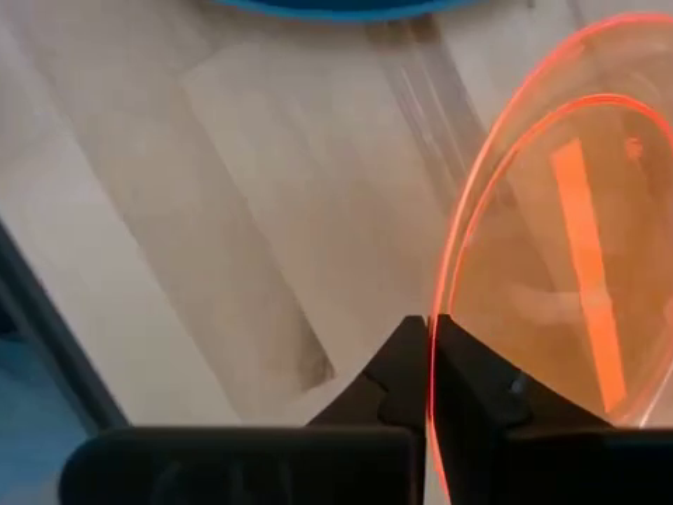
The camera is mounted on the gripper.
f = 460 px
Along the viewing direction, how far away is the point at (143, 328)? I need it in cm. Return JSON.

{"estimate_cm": 19.5}

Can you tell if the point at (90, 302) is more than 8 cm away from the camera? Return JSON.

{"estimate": true}

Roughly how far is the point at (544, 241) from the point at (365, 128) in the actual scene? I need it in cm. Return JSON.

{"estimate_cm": 8.0}

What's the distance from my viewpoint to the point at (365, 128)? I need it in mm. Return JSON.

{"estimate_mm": 172}

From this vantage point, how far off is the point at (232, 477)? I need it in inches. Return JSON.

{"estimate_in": 1.4}

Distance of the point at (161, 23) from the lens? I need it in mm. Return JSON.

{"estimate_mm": 174}

